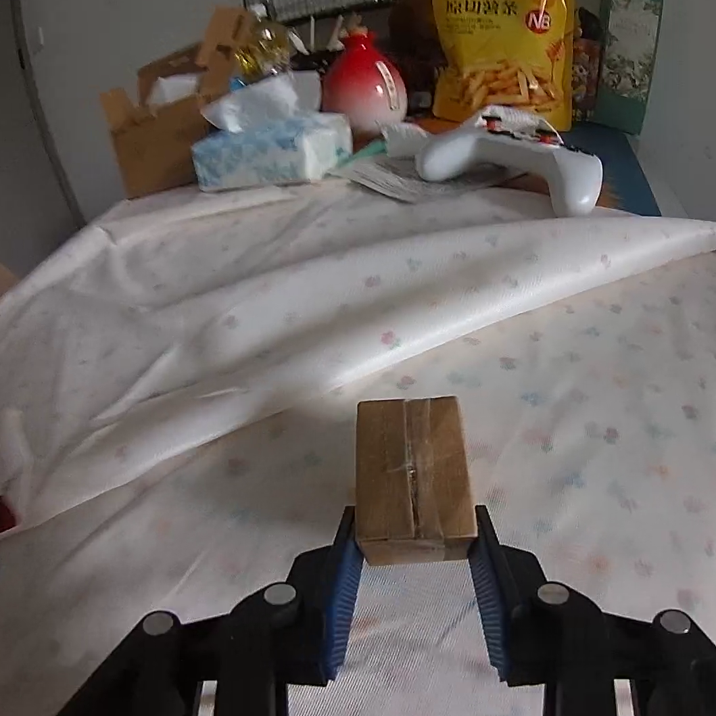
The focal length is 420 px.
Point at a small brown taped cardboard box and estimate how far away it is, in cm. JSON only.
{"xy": [413, 474], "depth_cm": 11.7}
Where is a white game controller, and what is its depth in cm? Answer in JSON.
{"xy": [508, 157], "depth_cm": 27.6}
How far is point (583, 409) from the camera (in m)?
0.17
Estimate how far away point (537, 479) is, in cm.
14.7
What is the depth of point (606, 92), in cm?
45.1
